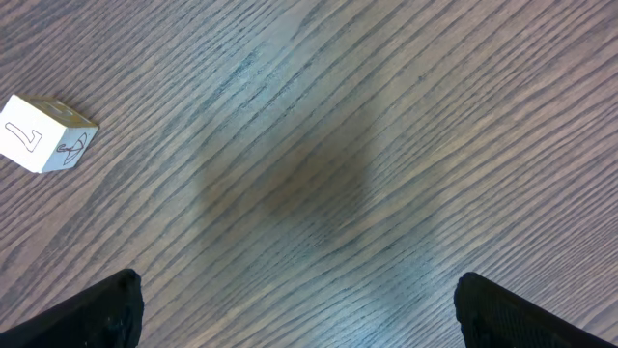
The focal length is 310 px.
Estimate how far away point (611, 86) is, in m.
0.200
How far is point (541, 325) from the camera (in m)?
0.063
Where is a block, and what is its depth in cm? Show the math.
Location: (48, 133)
Edges: (22, 165), (60, 102)
Apparent size = sqrt((60 - 22)^2 + (165 - 102)^2) = 74 px
Real size ≈ 4.1 cm
Depth = focal length * real size / apparent size = 310 * 4.1 / 74 = 17.2 cm
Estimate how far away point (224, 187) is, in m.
0.199
